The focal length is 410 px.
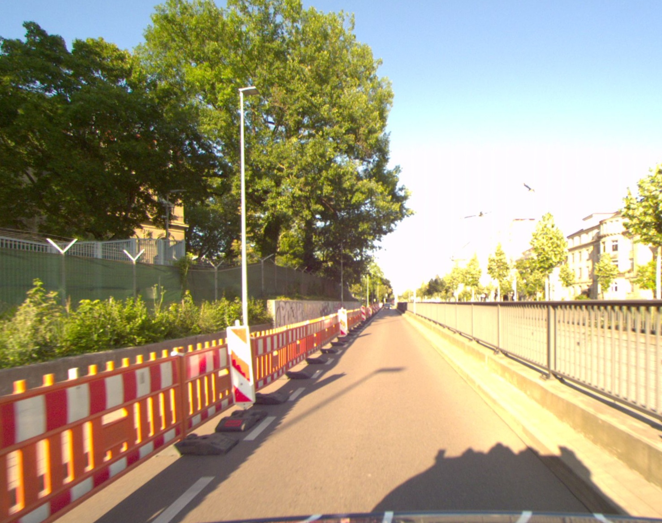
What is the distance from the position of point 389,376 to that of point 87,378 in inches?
219

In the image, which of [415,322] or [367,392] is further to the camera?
[415,322]

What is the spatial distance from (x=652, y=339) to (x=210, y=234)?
77.8m

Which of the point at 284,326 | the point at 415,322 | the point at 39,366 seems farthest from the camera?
the point at 415,322

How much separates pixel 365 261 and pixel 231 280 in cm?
2707

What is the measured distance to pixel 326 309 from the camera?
31.3 meters

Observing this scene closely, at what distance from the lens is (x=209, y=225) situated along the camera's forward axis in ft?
224

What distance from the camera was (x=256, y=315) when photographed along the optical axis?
16843 mm

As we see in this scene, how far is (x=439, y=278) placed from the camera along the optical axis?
2781 inches

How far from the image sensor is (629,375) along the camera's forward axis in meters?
2.93

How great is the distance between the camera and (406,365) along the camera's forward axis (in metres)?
10.2

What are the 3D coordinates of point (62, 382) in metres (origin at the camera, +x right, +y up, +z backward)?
(-4.06, -1.89, -6.77)

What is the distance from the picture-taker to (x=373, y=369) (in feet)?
32.5

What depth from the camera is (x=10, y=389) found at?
19.6 feet

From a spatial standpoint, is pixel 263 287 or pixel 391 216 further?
pixel 391 216

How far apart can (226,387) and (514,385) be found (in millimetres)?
4116

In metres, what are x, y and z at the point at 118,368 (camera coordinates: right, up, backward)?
(-3.88, -2.03, -8.08)

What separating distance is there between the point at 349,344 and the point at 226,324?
4.89m

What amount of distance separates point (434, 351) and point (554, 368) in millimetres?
7873

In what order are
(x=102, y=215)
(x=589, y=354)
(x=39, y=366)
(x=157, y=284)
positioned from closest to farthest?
(x=589, y=354) < (x=39, y=366) < (x=157, y=284) < (x=102, y=215)

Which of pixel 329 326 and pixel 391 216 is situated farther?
pixel 391 216

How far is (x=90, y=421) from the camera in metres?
3.33

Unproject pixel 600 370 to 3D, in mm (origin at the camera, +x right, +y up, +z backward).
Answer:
(2559, -1017, -3452)
